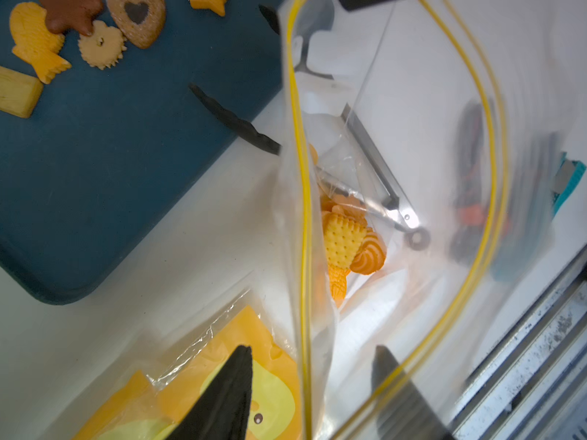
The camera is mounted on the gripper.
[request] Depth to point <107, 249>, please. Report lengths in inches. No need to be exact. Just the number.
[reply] 9
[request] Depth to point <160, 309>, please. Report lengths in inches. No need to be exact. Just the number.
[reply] 9
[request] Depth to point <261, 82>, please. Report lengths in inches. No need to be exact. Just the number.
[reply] 10
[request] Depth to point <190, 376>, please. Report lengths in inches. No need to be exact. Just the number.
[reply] 8
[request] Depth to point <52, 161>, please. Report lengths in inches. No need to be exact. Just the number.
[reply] 10
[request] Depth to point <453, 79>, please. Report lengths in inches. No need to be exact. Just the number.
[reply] 10
